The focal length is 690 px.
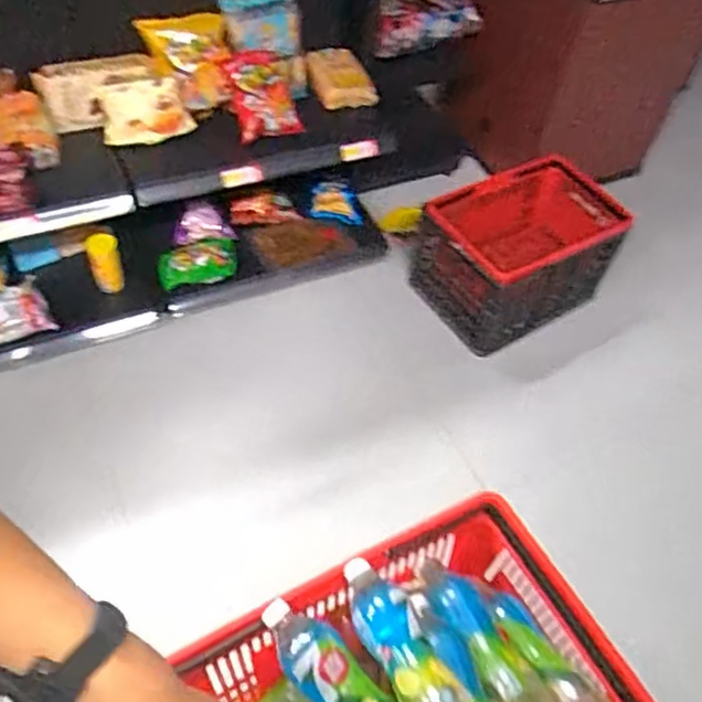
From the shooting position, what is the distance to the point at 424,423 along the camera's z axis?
1.833 meters

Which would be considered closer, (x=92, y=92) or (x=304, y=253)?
(x=92, y=92)

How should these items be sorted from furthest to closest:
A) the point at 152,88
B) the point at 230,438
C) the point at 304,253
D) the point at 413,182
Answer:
the point at 413,182, the point at 304,253, the point at 230,438, the point at 152,88

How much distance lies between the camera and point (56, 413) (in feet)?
5.595

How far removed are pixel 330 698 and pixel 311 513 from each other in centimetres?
102.7

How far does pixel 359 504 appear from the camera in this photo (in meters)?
1.733

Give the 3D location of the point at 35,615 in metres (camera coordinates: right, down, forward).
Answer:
(-0.184, 0.154, 0.402)

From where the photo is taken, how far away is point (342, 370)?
189.4 cm

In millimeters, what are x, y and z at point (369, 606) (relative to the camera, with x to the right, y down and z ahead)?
(20, 277, 746)

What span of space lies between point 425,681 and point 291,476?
43.73 inches

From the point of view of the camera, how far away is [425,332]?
190.7 centimetres

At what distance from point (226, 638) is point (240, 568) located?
930 mm

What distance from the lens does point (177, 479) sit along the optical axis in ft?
5.667

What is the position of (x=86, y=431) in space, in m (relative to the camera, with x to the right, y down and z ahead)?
(-0.658, 0.199, 1.713)

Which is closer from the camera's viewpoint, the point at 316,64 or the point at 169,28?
the point at 169,28

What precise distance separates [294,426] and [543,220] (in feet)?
2.876

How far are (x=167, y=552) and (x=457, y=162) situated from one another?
145.1 cm

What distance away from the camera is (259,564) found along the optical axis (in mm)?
1656

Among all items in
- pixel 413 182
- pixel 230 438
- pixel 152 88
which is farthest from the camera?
pixel 413 182

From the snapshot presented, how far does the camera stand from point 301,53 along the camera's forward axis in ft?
5.847

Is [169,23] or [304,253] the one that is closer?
[169,23]

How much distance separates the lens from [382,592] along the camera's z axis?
0.751 meters

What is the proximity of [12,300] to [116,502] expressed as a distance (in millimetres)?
541
